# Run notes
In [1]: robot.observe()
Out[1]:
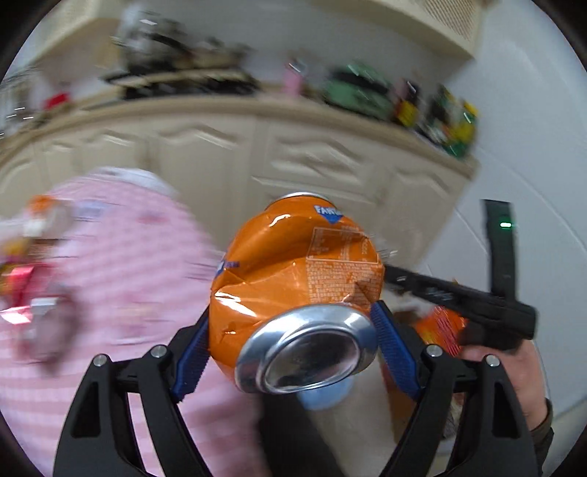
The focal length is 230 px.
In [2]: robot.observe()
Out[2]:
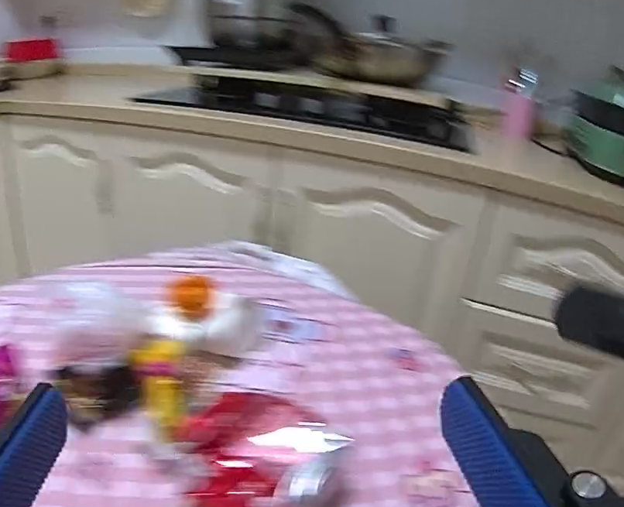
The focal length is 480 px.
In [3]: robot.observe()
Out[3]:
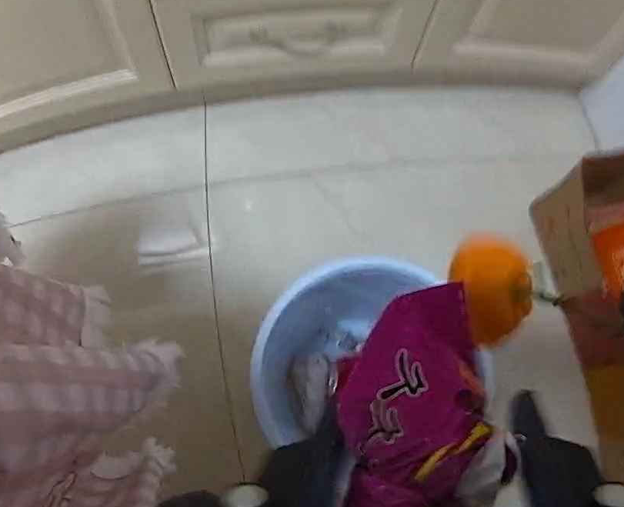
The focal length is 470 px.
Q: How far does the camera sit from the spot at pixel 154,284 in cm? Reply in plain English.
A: That's 74.8 cm.
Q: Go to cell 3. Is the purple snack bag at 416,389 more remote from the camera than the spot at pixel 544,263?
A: Nope
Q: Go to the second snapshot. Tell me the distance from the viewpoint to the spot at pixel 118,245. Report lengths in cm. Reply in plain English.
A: 109.8 cm from the camera.
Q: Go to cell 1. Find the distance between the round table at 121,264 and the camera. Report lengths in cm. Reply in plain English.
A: 18.1 cm from the camera.
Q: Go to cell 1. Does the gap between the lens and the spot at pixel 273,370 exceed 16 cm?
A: Nope
